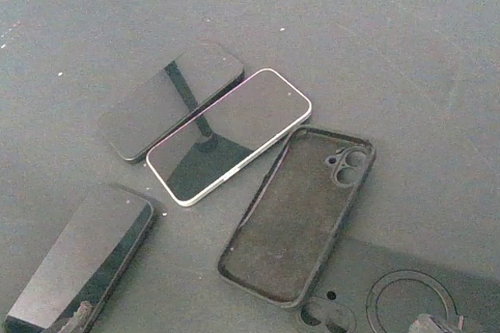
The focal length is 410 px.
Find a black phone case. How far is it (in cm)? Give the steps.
Position in the image: (277, 250)
Opposite edges: (254, 293), (339, 133)
Span in the image = √((339 − 254)² + (293 − 133)²) = 181 px
Actual span ≈ 15.2 cm
Distance from the camera = focal length × actual span ÷ span in the image = 410 × 15.2 ÷ 181 = 34.4 cm
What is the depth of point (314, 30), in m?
0.408
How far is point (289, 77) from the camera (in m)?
0.388
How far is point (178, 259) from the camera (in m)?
0.327
